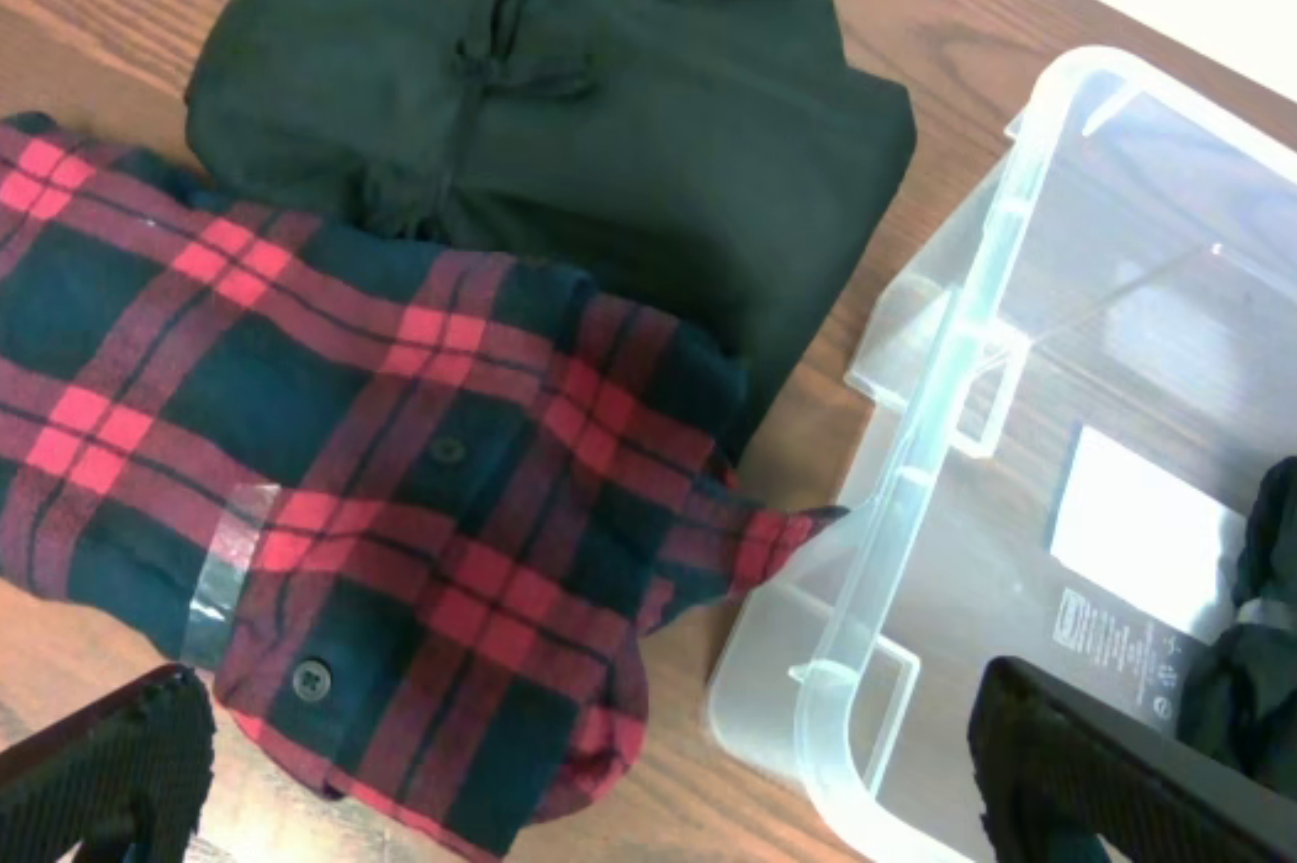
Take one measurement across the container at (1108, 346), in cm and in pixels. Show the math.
Physical span ≈ 20.8 cm
Opposite edges: (862, 343), (1231, 611)
Span in pixels = √((1231 − 862)² + (611 − 343)²) = 456 px
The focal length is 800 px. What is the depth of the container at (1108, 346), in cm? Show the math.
Depth = focal length × physical span ÷ span in pixels = 800 × 20.8 ÷ 456 = 36.5 cm
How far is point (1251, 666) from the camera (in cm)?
32.7
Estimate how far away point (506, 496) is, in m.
0.246
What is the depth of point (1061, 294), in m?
0.356
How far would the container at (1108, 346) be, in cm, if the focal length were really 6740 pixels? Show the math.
Depth = focal length × physical span ÷ span in pixels = 6740 × 20.8 ÷ 456 = 307.4 cm
